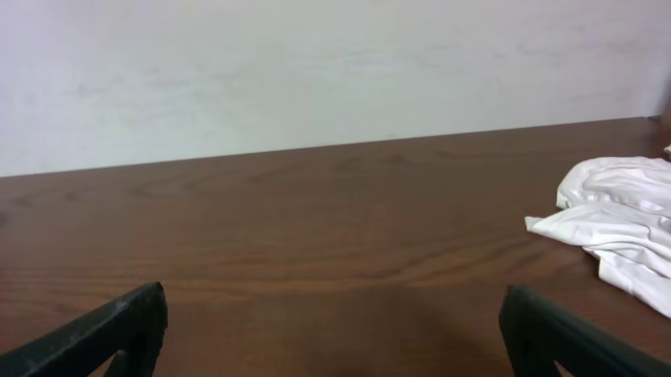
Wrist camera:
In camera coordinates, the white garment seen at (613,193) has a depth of 37 cm.
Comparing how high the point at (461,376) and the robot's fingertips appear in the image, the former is lower.
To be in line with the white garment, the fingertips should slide 31 cm right.
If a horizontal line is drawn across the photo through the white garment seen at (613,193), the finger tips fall below it.
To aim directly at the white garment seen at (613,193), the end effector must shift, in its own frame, down.
